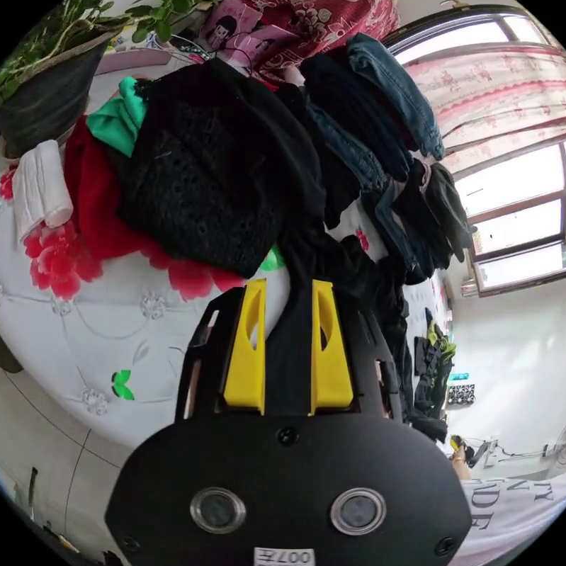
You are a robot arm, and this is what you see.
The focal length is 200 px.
Prompt: Which sits further from the lens, the surface at x=425, y=287 or the surface at x=348, y=211?
Response: the surface at x=425, y=287

Prompt: How much is the distance from the surface at x=365, y=137 to the surface at x=401, y=173? (in metres)
Response: 0.182 m

Prompt: The surface at x=253, y=108 — depth? (in metres)
Response: 0.210 m

Prompt: Of the surface at x=261, y=190 and the surface at x=401, y=173, which has the smaller depth?
Response: the surface at x=261, y=190

Prompt: Check: the surface at x=365, y=137 nearer than 1 m to camera?
Response: yep

